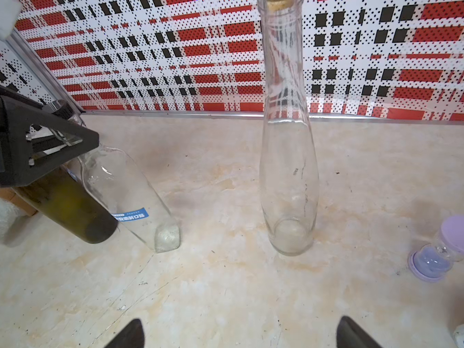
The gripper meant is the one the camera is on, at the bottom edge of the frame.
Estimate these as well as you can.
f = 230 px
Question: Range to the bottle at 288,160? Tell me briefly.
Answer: The camera is 23.1 cm from the bottle at 288,160.

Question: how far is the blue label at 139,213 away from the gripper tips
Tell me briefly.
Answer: Around 29.7 cm to the blue label at 139,213.

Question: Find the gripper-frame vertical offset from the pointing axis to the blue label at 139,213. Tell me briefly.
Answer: Shift 8.3 cm down.

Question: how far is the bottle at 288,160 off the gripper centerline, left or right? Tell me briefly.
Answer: Estimate: 4.9 cm to the right.

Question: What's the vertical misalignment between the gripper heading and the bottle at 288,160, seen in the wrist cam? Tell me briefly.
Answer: Roughly 2.0 cm up.

